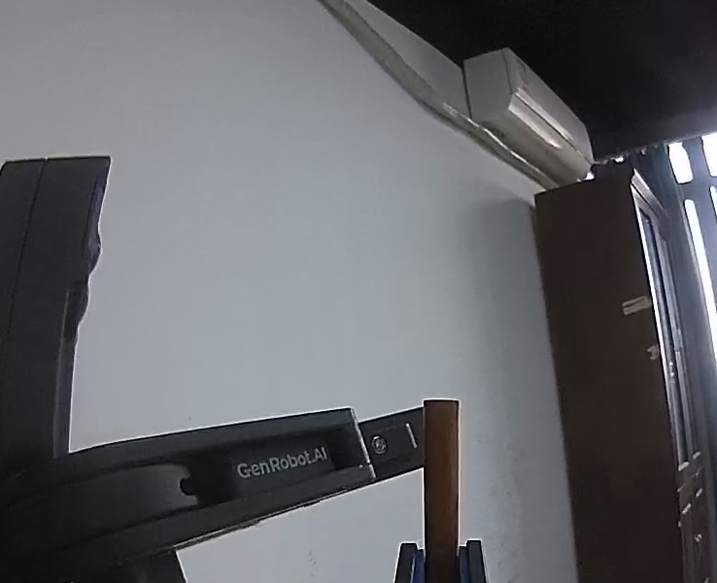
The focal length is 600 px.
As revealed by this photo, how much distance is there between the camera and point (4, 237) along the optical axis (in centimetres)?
12.3

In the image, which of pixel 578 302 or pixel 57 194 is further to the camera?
pixel 578 302

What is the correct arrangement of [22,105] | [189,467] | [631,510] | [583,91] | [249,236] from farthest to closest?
[583,91] → [631,510] → [249,236] → [22,105] → [189,467]

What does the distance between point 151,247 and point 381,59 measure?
3.274ft

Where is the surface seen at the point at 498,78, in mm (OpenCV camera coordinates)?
(457, -768, 1971)

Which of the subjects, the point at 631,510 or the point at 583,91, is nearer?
the point at 631,510

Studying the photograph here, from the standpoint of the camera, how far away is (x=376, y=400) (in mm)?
1307

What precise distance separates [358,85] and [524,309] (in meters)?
0.94

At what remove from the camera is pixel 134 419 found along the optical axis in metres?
0.88

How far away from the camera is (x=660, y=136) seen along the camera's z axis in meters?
2.50

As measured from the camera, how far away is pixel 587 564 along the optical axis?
6.118ft

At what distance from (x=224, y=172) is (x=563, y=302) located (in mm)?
1384

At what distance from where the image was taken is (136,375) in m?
0.89

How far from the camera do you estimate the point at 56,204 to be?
0.432ft

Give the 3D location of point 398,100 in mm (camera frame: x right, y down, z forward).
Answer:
(101, -567, 1698)

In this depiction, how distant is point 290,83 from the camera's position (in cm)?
135.8

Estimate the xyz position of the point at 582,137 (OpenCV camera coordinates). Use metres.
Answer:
(0.914, -0.691, 2.366)

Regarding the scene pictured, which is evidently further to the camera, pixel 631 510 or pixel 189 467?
pixel 631 510

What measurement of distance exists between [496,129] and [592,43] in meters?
0.66

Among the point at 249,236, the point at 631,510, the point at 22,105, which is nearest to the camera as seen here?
the point at 22,105

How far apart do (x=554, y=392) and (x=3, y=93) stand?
1892 millimetres

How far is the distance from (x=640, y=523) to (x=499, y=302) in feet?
2.99

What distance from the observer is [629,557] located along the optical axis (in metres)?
1.77
